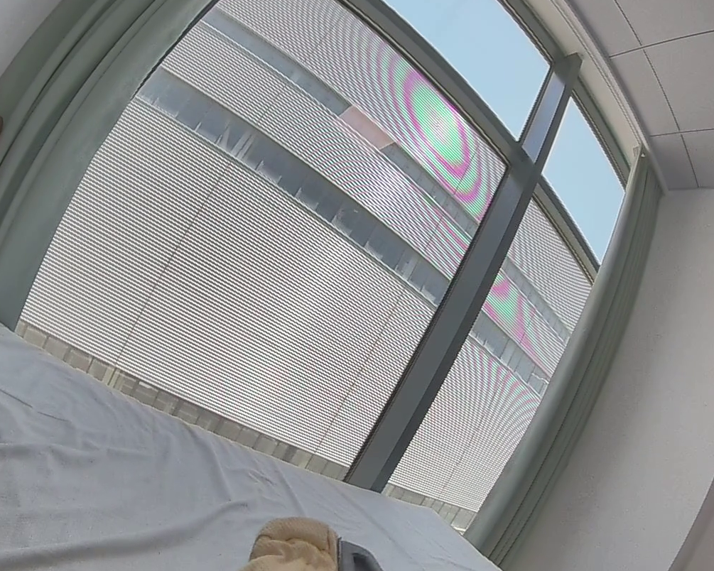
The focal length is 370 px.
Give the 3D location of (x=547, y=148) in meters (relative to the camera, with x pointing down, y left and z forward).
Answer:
(-0.707, -0.946, 1.734)

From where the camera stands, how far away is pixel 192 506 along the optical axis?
0.53 m

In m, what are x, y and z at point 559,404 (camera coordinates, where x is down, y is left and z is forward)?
(0.563, -1.042, 1.686)

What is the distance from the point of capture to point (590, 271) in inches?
81.56

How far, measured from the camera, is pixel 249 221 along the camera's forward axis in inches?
46.26

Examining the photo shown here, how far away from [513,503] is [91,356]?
75.67 inches

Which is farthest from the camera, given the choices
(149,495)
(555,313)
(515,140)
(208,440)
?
(555,313)

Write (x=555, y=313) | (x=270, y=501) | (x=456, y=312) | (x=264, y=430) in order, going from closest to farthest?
(x=270, y=501) → (x=264, y=430) → (x=456, y=312) → (x=555, y=313)

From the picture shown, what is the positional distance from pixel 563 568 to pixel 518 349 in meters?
1.16

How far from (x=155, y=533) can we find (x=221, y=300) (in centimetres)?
80.5

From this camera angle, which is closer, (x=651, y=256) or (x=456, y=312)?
(x=456, y=312)

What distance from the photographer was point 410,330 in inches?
60.29

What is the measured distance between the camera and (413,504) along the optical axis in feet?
4.41

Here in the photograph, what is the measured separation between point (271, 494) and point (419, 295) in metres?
1.01

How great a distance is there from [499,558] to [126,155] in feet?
7.71

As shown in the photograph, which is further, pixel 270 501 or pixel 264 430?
pixel 264 430

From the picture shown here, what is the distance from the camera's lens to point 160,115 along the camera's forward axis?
40.40 inches

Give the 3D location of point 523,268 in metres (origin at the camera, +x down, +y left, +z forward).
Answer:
(-0.105, -0.827, 1.780)

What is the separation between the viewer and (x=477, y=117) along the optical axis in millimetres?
1628

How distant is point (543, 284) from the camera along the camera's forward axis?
1870mm

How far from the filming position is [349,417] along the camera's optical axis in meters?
1.39

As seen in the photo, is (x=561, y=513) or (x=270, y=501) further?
(x=561, y=513)

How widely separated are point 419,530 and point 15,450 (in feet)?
3.88
